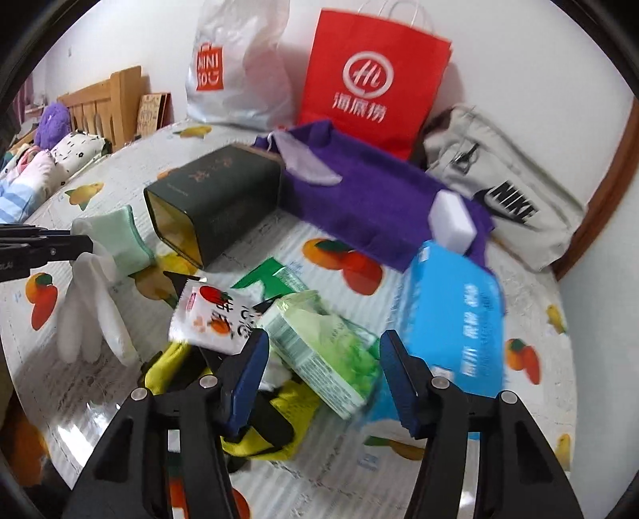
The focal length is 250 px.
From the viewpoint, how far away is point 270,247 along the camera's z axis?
232 millimetres

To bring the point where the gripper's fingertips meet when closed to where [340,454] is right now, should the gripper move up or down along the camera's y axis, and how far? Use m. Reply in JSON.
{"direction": "down", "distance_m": 0.084}

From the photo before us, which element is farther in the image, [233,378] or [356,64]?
[356,64]

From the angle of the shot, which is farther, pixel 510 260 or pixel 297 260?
pixel 510 260

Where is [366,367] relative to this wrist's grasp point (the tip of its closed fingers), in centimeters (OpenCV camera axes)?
(2.4, 1.9, 0.6)

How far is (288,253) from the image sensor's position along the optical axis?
9.14 inches

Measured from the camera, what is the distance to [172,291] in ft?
0.58

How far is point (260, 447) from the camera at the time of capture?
106 millimetres

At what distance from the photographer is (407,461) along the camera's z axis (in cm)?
13.0

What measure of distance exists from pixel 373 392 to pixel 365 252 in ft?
0.50

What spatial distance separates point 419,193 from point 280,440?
1.252 ft

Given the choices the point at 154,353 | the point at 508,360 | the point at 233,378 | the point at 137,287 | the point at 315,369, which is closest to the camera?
the point at 233,378

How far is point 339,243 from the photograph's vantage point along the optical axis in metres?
0.26

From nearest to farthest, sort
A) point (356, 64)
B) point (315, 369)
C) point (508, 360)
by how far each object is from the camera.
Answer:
point (315, 369)
point (508, 360)
point (356, 64)

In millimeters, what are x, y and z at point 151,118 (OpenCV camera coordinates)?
(-600, -528, 566)

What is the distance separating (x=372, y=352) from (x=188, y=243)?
17.2cm

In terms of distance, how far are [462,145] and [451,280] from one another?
29.7cm

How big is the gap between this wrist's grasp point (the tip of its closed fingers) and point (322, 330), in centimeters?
0.5

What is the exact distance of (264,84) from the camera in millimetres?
336

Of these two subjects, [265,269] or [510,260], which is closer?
[265,269]

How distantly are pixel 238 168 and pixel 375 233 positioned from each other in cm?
14.3

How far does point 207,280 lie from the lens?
7.57 inches

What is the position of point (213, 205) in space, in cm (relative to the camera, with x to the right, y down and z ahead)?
(-8.4, -5.0, 16.8)

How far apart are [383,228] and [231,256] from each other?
0.15 m

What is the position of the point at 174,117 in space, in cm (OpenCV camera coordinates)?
(-51.7, -52.9, 60.4)

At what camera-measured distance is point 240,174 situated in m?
0.19

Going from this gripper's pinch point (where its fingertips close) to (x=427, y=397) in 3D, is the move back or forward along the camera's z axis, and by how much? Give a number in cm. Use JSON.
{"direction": "back", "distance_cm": 6.2}
